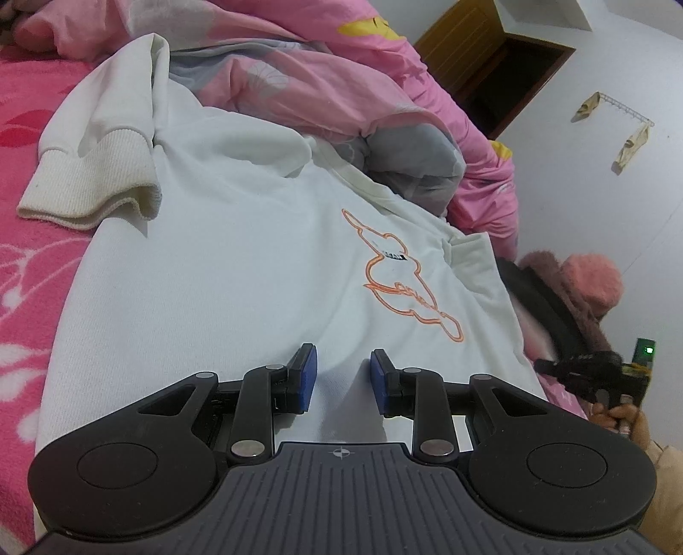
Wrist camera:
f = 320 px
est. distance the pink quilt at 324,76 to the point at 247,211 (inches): 9.5
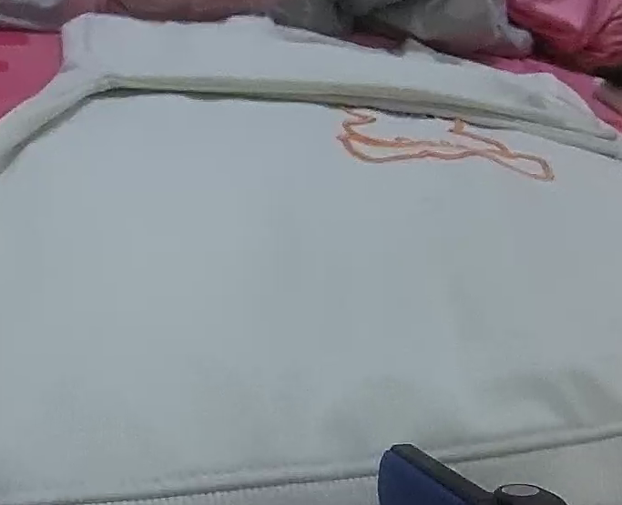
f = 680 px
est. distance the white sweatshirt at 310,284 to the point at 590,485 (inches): 4.4
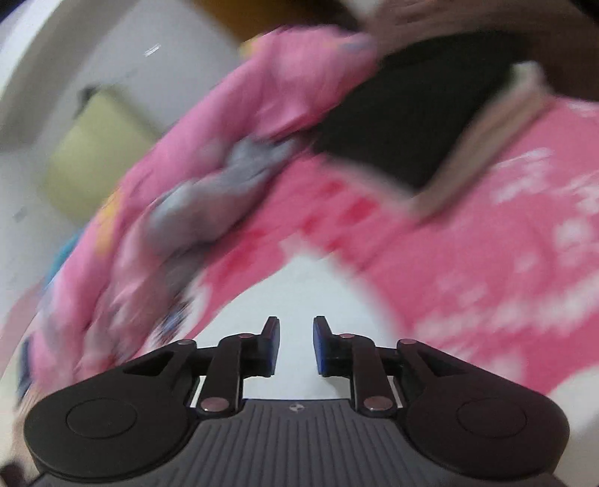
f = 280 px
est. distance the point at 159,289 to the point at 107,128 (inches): 77.3
